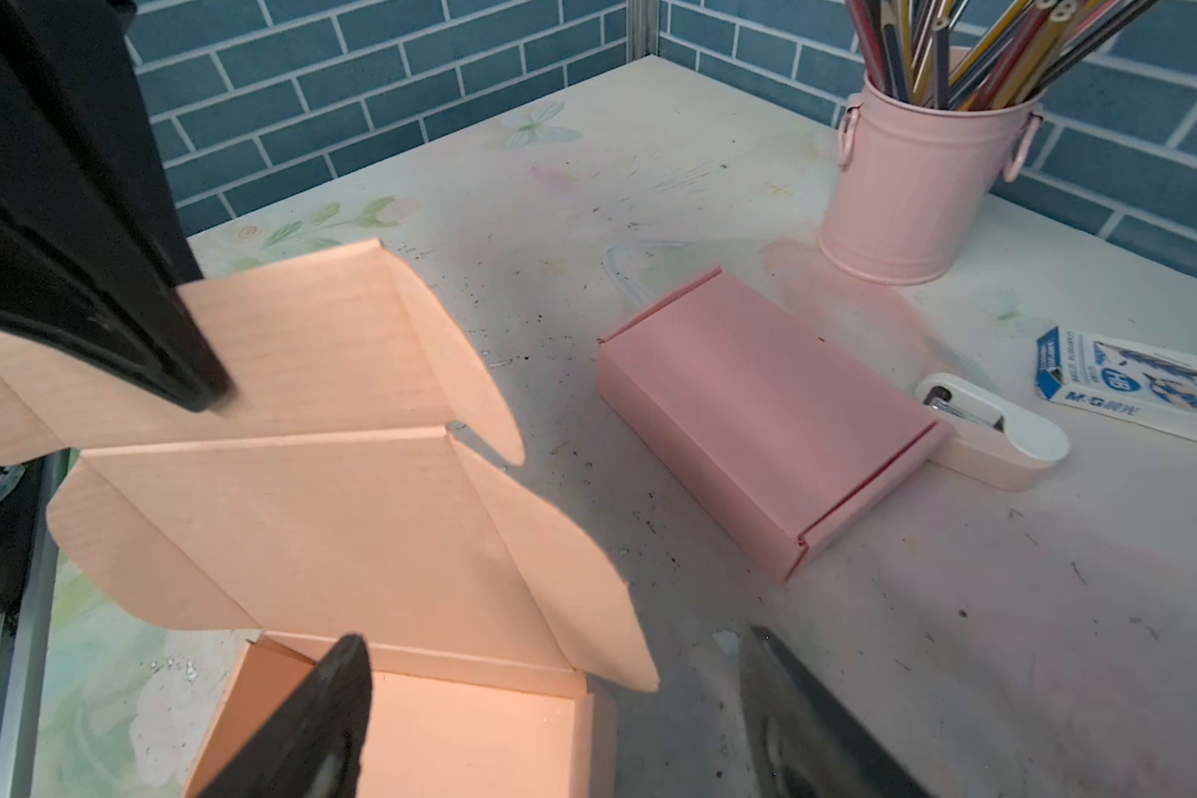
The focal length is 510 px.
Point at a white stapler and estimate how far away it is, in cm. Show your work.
Position in the image: (992, 425)
Edge pixels: (965, 475), (1002, 398)
Apparent size = √((1002 - 965)² + (475 - 398)²) = 85 px
True size ≈ 4.3 cm
Depth = focal length · true size / apparent size = 510 · 4.3 / 85 = 25.8 cm
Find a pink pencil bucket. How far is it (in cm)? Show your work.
Position in the image: (907, 191)
Edge pixels: (906, 285), (943, 111)
Apparent size = √((943 - 906)² + (285 - 111)²) = 178 px
True size ≈ 11.4 cm
Depth = focal length · true size / apparent size = 510 · 11.4 / 178 = 32.7 cm
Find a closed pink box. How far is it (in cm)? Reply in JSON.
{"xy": [765, 410], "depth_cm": 26.7}
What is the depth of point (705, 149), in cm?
52.4
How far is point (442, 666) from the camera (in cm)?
17.7
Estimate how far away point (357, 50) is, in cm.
58.3
